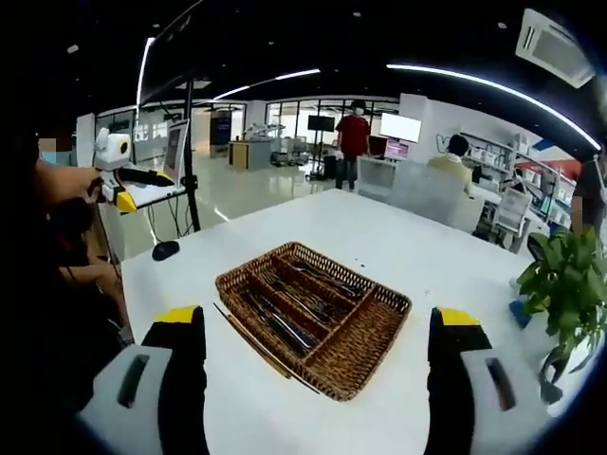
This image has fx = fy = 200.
> which is deeper the spot at pixel <234, 335> or the spot at pixel <422, 151>
Reply in plain English.
I think the spot at pixel <422, 151>.
> Give the depth of the spot at pixel <439, 263> relative to the camera. Use mm. Roughly is fine. Reply in plain English.
579 mm, roughly.
> Can you tell me whether the spot at pixel <253, 83> or the spot at pixel <241, 358> is closer to the camera? Reply in plain English.
That would be the spot at pixel <241, 358>.
> Measure how far the spot at pixel <253, 83> and the spot at pixel <234, 335> are from each other. Use mm. Roughly is fine. Reply in plain English.
Roughly 6226 mm in a straight line.
> Which one's nearer, the spot at pixel <227, 217> or the spot at pixel <406, 369>? Reply in plain English.
The spot at pixel <406, 369> is nearer.
> How far is it from the spot at pixel <241, 358> over to the spot at pixel <406, 369>? Use mm. Roughly is fine. Reply in plain English.
About 301 mm.
> Let me check the distance from the spot at pixel <439, 263> to the spot at pixel <227, 217>. Use mm. Roughly is fine. Reply in plain English.
They're about 2568 mm apart.
